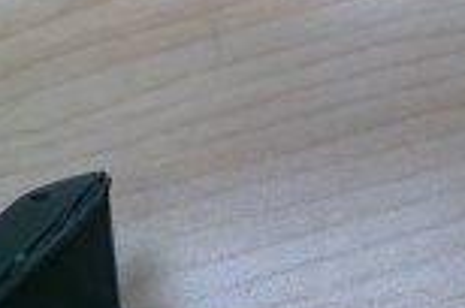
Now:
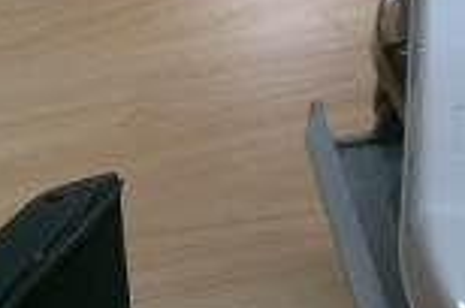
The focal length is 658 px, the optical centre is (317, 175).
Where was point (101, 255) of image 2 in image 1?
on the gripper
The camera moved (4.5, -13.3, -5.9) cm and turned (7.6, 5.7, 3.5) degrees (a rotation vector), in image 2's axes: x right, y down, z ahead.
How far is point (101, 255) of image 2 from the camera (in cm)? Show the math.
In image 1: it moves with the camera, so can't triangulate
Estimated depth ≈ 8.3 cm
